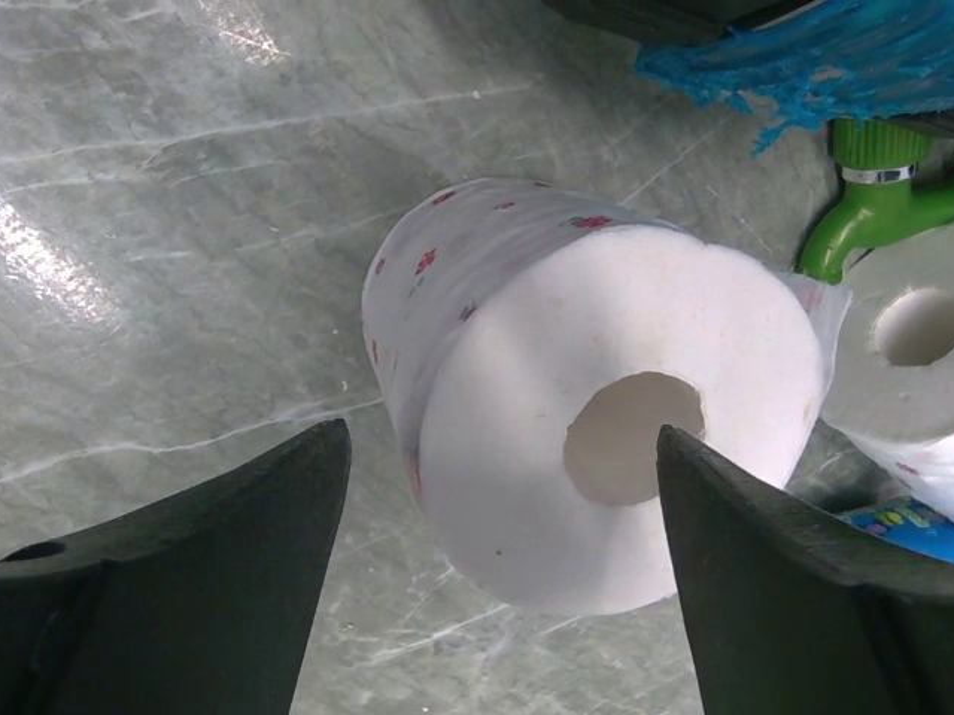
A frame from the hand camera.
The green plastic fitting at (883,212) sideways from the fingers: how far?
16.1 cm right
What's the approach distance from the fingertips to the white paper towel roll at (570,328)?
1.5 cm
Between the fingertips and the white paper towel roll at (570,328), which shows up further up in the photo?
the white paper towel roll at (570,328)
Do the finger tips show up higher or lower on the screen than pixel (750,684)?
higher
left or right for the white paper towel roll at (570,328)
right
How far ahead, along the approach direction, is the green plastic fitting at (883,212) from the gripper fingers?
14.9 cm
